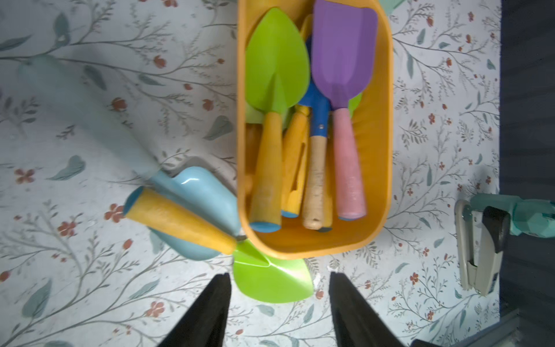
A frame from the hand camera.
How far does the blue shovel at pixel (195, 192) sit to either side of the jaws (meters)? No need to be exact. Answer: left by 0.08 meters
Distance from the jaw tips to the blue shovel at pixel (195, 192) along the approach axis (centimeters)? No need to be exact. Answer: 10 centimeters
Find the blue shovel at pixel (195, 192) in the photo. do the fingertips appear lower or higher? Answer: lower
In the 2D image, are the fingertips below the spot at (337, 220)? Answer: yes
